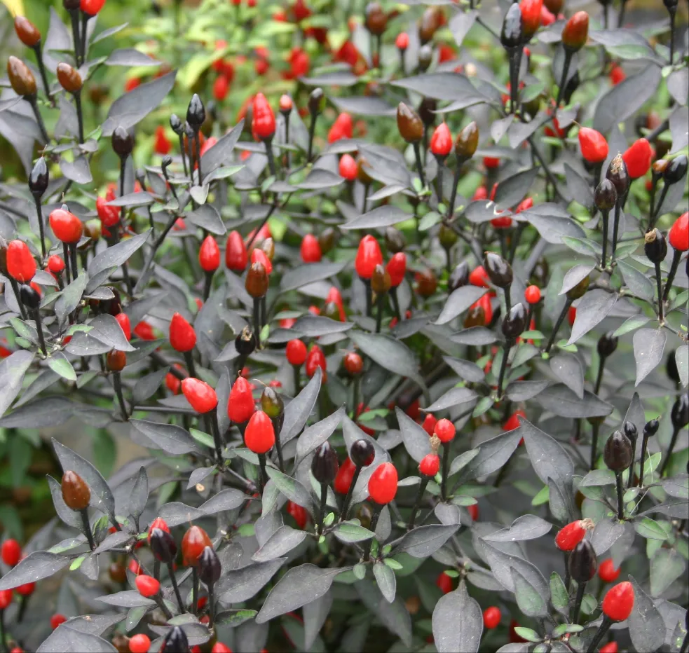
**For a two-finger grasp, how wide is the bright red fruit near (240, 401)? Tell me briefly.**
The bright red fruit near (240, 401): about 0.010 m.

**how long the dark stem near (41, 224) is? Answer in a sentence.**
I'd put the dark stem near (41, 224) at 0.026 m.

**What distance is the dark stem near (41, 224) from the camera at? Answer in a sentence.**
The camera is 0.496 m from the dark stem near (41, 224).

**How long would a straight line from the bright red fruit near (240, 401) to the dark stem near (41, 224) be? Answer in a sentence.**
I'd say 0.111 m.

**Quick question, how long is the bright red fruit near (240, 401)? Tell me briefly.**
Somewhere around 0.018 m.

